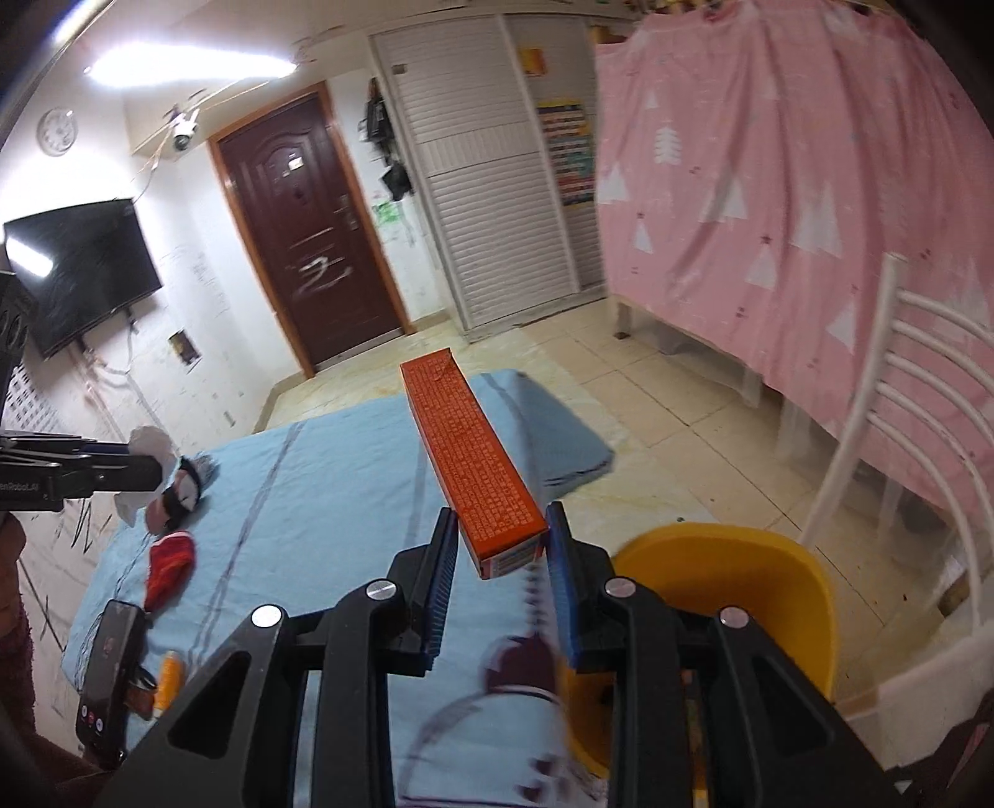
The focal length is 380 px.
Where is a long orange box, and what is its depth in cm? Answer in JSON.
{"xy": [502, 523], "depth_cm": 11.1}
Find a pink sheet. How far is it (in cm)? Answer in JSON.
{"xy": [715, 135], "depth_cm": 82.5}
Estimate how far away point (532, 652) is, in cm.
15.3
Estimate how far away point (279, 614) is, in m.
0.065
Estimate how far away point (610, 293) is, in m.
1.743
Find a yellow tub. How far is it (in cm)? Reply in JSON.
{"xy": [702, 568], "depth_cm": 29.9}
